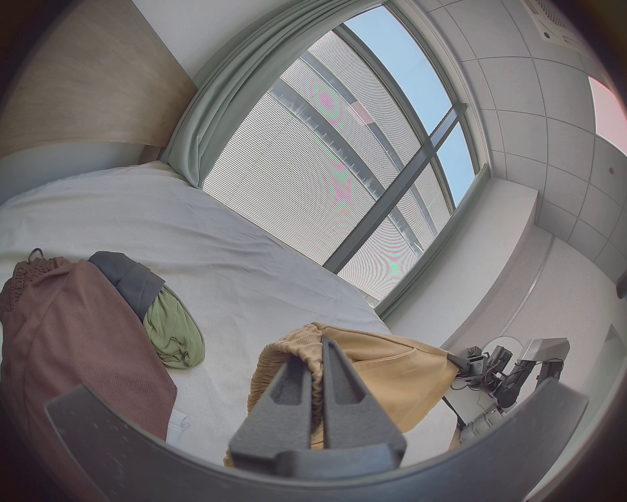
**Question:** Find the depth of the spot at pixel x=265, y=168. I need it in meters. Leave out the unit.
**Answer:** 1.061

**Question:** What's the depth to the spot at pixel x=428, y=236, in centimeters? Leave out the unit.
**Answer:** 193.9

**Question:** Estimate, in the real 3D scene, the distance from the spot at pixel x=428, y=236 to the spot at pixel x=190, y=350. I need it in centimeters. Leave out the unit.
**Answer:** 245.1

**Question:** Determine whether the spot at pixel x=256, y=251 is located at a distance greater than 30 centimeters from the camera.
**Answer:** yes

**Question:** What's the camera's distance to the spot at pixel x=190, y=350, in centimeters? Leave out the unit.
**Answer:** 21.7

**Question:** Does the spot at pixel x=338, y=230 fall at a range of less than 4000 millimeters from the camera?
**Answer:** yes

